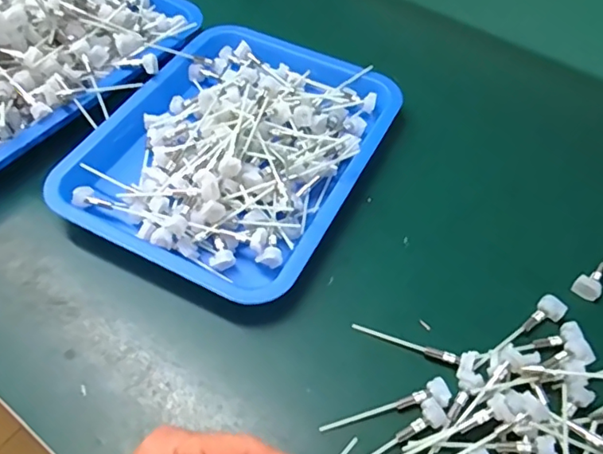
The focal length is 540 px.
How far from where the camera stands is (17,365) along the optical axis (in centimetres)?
37.8

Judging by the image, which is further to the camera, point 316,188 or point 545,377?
point 316,188

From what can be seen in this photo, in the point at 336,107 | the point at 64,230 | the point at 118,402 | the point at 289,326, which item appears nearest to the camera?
the point at 118,402

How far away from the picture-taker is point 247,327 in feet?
1.32

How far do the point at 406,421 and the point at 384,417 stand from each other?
0.01m

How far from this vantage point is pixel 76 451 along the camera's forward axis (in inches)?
13.46

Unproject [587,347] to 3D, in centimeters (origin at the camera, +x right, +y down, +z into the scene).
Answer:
(19.8, 8.4, 38.1)

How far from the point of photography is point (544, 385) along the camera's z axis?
0.38 metres

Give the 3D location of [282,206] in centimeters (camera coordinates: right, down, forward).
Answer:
(-1.6, -1.7, 44.5)

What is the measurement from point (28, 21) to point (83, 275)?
260mm

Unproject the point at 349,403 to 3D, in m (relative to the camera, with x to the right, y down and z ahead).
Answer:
(0.033, 0.120, 0.372)

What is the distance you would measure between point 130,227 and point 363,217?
196mm

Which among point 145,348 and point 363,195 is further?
point 363,195

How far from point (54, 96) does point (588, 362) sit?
484 millimetres

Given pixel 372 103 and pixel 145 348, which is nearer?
pixel 145 348

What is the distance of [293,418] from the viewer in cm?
36.4

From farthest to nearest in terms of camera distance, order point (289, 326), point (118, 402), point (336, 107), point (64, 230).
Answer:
point (336, 107)
point (64, 230)
point (289, 326)
point (118, 402)

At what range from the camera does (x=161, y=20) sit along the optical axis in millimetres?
570

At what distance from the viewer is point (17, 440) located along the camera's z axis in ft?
3.57

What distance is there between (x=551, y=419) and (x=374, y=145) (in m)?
0.25

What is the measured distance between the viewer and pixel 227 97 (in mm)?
486

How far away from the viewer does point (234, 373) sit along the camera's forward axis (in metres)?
0.38

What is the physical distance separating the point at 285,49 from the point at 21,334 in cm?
36.3
